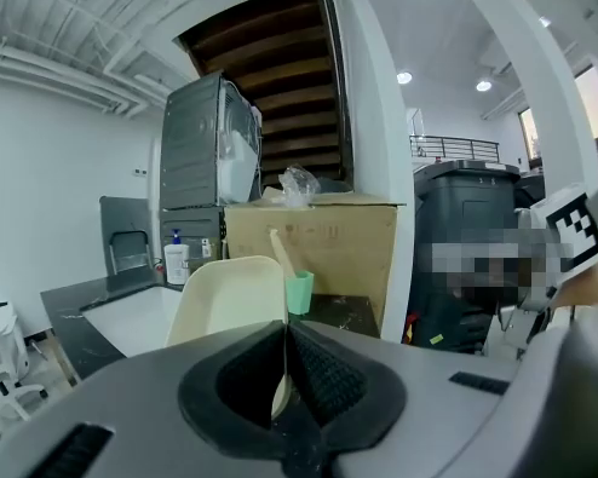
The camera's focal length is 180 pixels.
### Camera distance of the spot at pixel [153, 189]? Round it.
2.00 meters

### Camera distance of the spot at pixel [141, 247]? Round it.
1.78 meters

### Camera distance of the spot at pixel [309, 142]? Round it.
1.85 meters

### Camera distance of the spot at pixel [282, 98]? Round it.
1.46 meters

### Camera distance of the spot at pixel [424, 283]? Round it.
0.78 meters

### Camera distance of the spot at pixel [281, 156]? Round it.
2.11 meters

